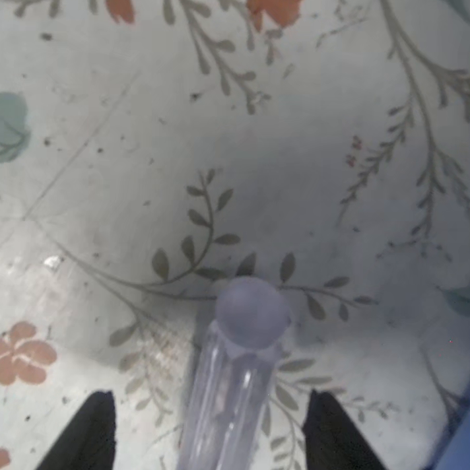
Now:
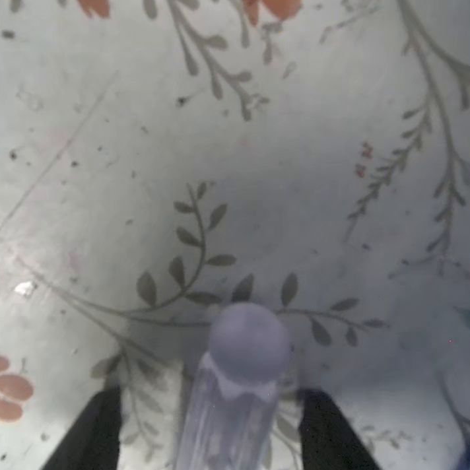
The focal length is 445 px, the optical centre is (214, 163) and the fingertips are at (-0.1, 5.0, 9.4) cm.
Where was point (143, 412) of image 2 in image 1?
[155, 378]
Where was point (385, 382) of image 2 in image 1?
[374, 355]
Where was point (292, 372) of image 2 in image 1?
[290, 344]
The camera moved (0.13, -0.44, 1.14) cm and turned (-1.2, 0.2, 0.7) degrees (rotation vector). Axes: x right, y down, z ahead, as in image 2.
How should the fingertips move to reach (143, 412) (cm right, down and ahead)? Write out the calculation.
Match in image 1: (155, 378)
Lens distortion: small
With the camera's turn undone = (155, 378) rotated by (1.2, -0.2, -0.7) degrees = (157, 367)
Disparity in y = 367 − 412 = -45 px
Pixels from centre = 367 − 163 = 204 px
Depth = (focal length × move down − pixels from centre × move ahead) / disparity = (445 × (-0.44) − 204 × 1.14) / (-45) = (-195.8 − 232.56) / (-45) = -428.36 / (-45) = 9.5 cm
Right of the camera ≈ -1.5 cm
Down from the camera ≈ 5.0 cm
Offset = (right, down, depth) − fingertips = (-1.5, 5.0, 9.5) − (-0.1, 5.0, 9.4) = (-1.4, 0.0, 0.1) cm
Between the fingers? yes
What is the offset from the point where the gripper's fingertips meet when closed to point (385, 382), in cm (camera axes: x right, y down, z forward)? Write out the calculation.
Match in image 1: (374, 355)
Lens distortion: small
With the camera's turn undone = (374, 355) rotated by (1.2, -0.2, -0.7) degrees = (373, 342)
Disparity in y = 342 − 382 = -40 px
Pixels from centre = 342 − 163 = 179 px
Depth = (focal length × move down − pixels from centre × move ahead) / disparity = (445 × (-0.44) − 179 × 1.14) / (-40) = (-195.8 − 204.06) / (-40) = -399.86 / (-40) = 10.0 cm
Right of the camera ≈ 3.9 cm
Down from the camera ≈ 4.6 cm
Offset = (right, down, depth) − fingertips = (3.9, 4.6, 10.0) − (-0.1, 5.0, 9.4) = (4.0, -0.4, 0.6) cm
Between the fingers? maybe
